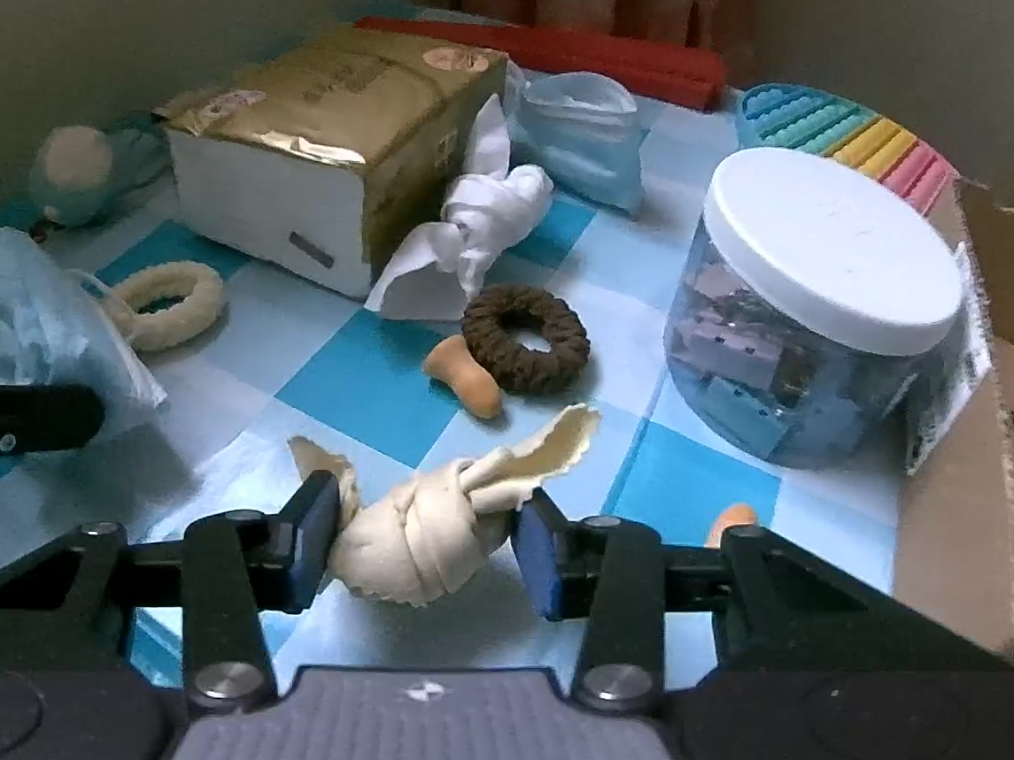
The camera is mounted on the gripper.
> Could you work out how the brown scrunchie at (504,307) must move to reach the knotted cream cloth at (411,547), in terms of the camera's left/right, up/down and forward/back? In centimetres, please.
3.1cm left; 5.3cm down; 11.1cm back
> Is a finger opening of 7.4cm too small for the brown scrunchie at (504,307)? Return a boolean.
False
